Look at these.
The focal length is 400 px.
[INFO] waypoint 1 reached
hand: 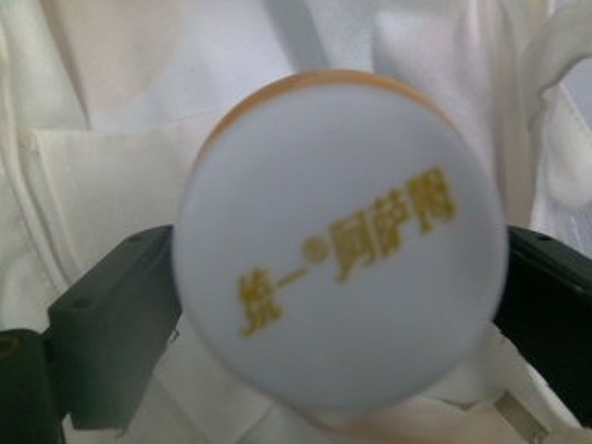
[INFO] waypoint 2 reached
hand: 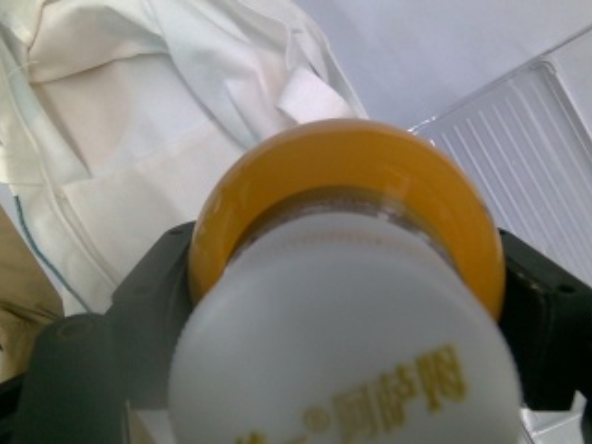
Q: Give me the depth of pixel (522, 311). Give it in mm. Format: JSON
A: {"estimate_mm": 81}
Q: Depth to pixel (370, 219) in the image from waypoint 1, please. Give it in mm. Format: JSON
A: {"estimate_mm": 68}
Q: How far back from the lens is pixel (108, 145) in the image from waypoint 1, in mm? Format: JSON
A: {"estimate_mm": 192}
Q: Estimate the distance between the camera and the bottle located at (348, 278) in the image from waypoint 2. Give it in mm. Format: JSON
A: {"estimate_mm": 57}
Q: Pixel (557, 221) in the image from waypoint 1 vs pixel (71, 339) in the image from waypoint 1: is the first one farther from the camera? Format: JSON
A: {"estimate": true}
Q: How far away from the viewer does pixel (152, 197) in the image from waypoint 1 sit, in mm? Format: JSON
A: {"estimate_mm": 199}
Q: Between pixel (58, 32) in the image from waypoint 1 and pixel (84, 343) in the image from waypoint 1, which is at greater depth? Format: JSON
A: {"estimate": "pixel (58, 32) in the image from waypoint 1"}
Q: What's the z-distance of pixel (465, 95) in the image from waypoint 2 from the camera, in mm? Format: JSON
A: {"estimate_mm": 296}
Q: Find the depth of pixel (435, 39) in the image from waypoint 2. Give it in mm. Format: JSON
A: {"estimate_mm": 295}
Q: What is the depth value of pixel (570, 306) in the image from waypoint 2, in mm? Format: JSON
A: {"estimate_mm": 74}
